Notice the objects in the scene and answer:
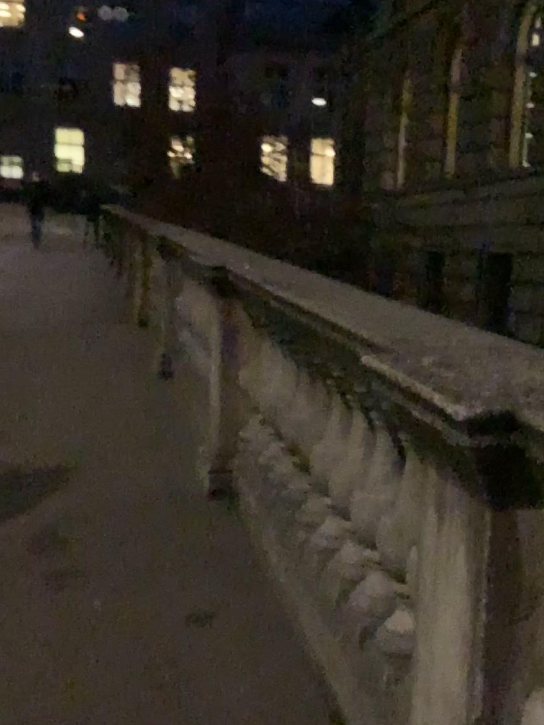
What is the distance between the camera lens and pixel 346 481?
2.89m

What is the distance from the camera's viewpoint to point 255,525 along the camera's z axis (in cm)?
394

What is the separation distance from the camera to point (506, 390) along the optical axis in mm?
1557

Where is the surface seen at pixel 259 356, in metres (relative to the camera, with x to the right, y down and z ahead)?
(-0.05, -0.02, 4.16)

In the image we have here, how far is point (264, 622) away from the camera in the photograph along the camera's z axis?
3.31m

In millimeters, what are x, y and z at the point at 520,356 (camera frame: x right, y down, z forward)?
(427, -11, 1761)

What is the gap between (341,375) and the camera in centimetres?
312

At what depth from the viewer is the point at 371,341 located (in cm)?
205

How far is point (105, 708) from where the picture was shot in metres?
2.73

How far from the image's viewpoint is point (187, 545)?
4.05 metres

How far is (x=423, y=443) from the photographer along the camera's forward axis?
1795 mm

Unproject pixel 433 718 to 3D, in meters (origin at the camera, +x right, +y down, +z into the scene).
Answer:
(0.29, 0.63, 1.80)
